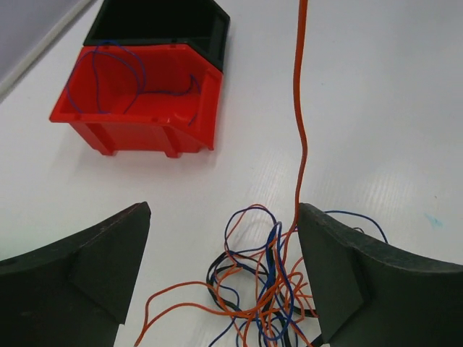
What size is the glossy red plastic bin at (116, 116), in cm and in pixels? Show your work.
Real size ≈ 18.4 cm
Edge pixels: (60, 96), (218, 102)
Apparent size = sqrt((218 - 60)^2 + (102 - 96)^2) = 158 px
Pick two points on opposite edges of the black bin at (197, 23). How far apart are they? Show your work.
Real size ≈ 17.8 cm
Edge pixels: (99, 13), (225, 37)
Apparent size = sqrt((225 - 99)^2 + (37 - 13)^2) = 128 px
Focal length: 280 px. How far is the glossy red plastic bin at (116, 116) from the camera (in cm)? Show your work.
Depth = focal length * real size / apparent size = 280 * 18.4 / 158 = 32.6 cm
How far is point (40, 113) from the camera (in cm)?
42.2
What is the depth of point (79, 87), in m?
0.343
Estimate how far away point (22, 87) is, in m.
0.450
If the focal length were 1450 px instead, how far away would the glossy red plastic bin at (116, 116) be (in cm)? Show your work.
Depth = focal length * real size / apparent size = 1450 * 18.4 / 158 = 168.9 cm
